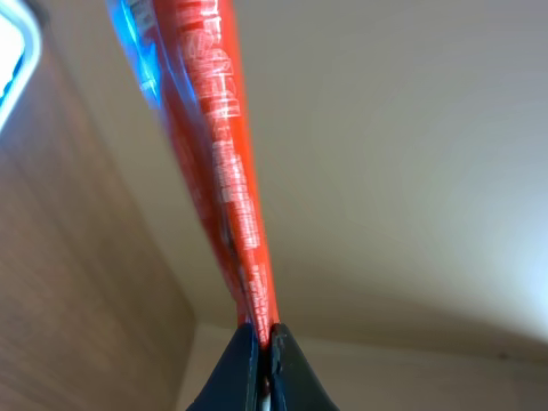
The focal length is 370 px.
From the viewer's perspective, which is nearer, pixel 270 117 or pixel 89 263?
pixel 270 117

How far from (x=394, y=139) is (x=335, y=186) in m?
0.085

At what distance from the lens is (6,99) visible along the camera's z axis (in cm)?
18.8

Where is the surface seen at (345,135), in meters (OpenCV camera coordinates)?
(0.067, -0.066, 0.352)

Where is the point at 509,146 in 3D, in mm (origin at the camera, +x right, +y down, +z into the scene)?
(212, -53, 337)

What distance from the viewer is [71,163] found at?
13.71 inches

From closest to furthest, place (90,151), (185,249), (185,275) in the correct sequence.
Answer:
(90,151), (185,249), (185,275)

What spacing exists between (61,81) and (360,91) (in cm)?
26.4

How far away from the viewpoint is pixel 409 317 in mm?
628

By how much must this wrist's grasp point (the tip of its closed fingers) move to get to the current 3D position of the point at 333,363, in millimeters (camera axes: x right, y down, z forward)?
(122, 282, 647)

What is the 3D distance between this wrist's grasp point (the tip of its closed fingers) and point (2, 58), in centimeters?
19.3

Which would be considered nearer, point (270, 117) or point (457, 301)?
point (270, 117)

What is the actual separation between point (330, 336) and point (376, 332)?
0.301 feet

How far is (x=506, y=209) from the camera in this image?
40.4cm

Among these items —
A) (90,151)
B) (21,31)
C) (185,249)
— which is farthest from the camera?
(185,249)

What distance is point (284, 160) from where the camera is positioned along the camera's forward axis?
1.263ft

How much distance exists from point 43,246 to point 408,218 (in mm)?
380

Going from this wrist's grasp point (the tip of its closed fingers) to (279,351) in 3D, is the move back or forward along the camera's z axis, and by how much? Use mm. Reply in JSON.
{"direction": "back", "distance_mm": 19}

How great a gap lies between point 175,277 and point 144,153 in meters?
0.300

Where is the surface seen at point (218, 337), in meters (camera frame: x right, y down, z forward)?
(-0.119, 0.284, 0.792)

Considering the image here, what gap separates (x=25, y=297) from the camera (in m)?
0.304

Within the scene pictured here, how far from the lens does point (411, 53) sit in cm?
28.1

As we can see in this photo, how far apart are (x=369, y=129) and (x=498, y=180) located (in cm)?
14.5

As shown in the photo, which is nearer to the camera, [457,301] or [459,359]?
[457,301]

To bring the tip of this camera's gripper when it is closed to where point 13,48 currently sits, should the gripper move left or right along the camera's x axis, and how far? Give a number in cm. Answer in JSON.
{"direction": "left", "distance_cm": 13.1}

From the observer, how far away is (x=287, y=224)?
1.545 feet

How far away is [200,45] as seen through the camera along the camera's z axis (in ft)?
0.214
